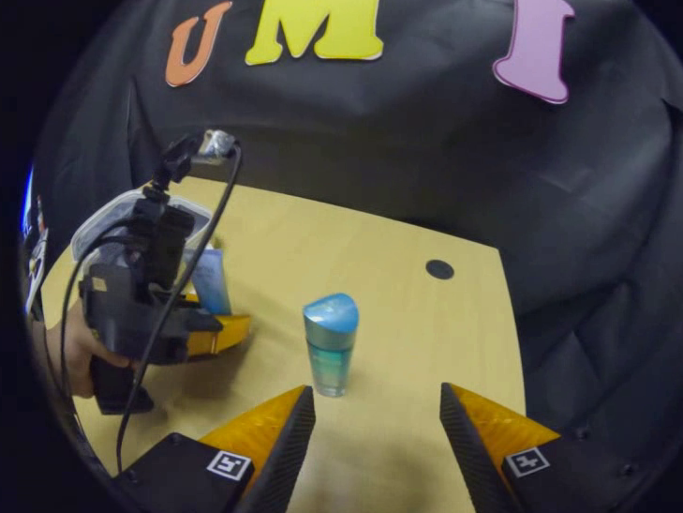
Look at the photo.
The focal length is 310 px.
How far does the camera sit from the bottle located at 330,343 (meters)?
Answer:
0.222 meters
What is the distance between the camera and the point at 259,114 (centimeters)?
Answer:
59.6 centimeters
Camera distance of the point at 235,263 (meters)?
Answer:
0.499 meters
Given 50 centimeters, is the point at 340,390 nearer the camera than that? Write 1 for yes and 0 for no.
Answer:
1
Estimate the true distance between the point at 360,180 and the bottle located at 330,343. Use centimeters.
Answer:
48.6 centimeters
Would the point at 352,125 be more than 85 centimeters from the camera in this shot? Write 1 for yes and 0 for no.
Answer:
0
